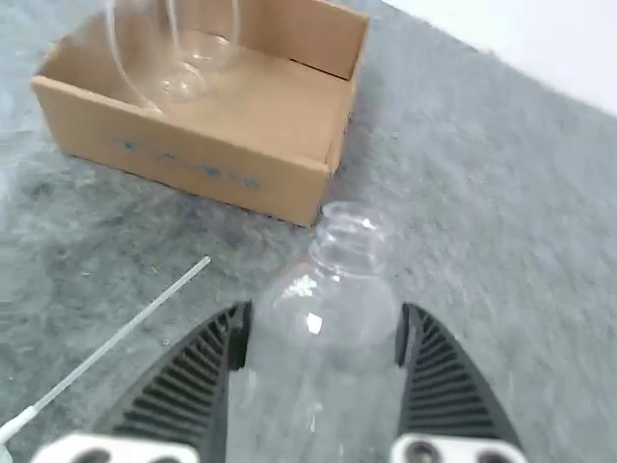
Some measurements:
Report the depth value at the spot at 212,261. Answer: 25.2 cm
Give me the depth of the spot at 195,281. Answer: 24.4 cm
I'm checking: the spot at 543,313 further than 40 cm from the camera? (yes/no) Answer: No
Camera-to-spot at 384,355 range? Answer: 13.5 cm
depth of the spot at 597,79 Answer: 41.8 cm
